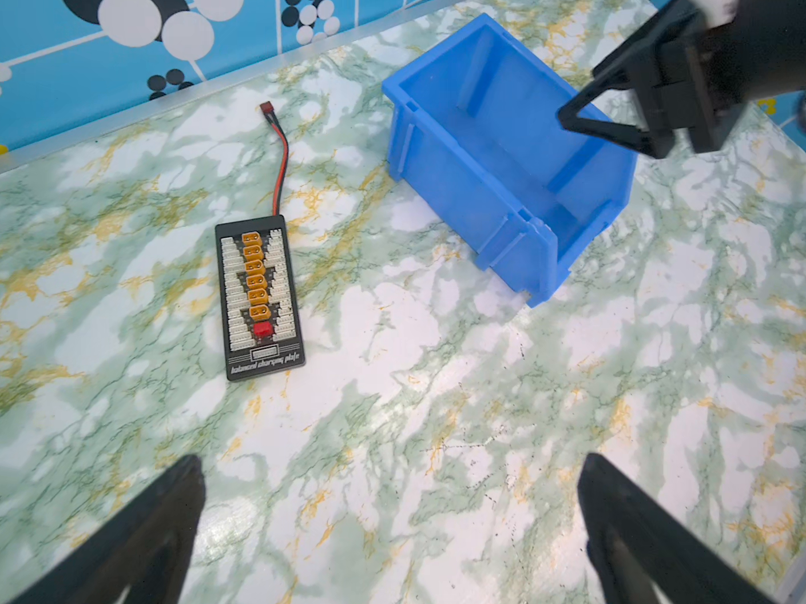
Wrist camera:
What about the flat black rectangular board at pixel (x=260, y=297), within 20 cm of the jaw tips? Yes or no?
=> no
